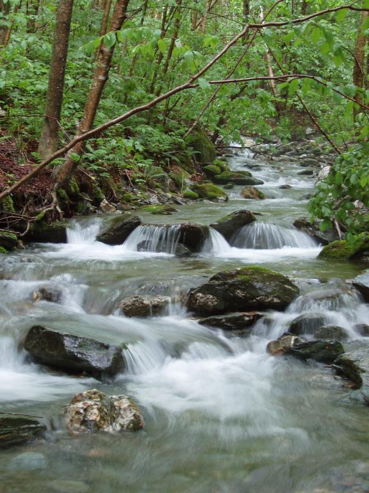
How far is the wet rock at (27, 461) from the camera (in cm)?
323.0
